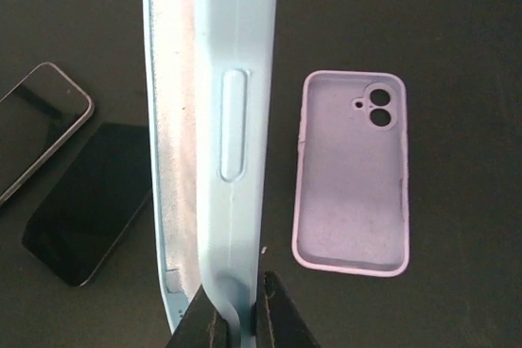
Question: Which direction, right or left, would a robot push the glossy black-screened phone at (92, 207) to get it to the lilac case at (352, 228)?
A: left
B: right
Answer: B

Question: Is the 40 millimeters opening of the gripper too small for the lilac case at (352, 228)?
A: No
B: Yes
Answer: B

